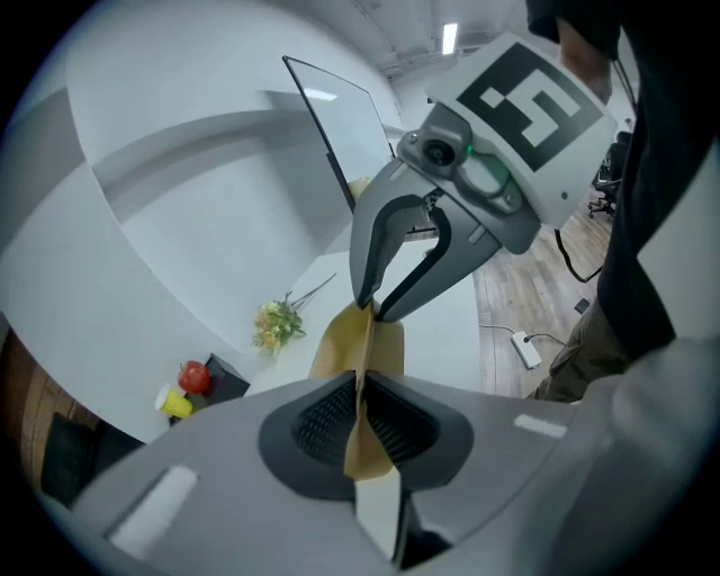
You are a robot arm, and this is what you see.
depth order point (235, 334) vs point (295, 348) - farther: point (235, 334)
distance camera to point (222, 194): 56 cm
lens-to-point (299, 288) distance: 61 cm
